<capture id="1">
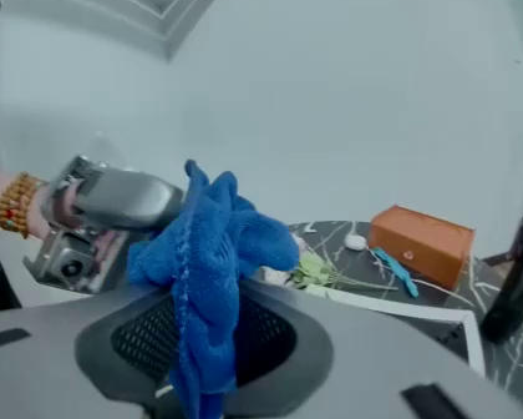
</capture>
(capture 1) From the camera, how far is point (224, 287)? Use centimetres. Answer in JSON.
{"value_cm": 8.2}

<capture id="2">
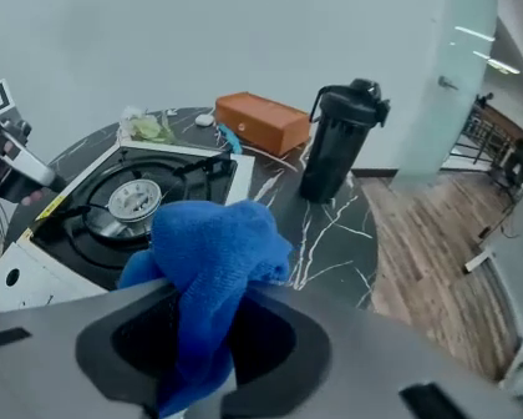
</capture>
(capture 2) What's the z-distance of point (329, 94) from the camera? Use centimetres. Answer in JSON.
{"value_cm": 24.3}

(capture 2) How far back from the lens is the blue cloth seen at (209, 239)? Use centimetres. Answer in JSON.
{"value_cm": 8.2}

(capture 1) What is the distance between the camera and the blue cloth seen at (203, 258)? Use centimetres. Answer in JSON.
{"value_cm": 8.0}

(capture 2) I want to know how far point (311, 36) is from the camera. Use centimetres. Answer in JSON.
{"value_cm": 78.8}

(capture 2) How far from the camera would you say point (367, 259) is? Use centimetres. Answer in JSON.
{"value_cm": 29.7}

